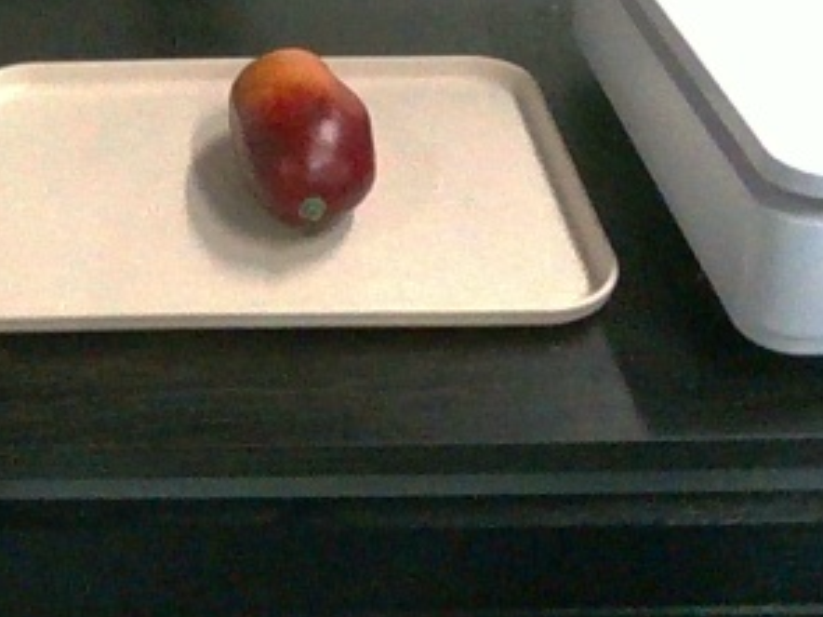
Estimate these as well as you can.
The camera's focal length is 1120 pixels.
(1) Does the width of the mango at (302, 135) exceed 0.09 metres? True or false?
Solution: false
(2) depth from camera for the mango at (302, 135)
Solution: approx. 0.474 metres
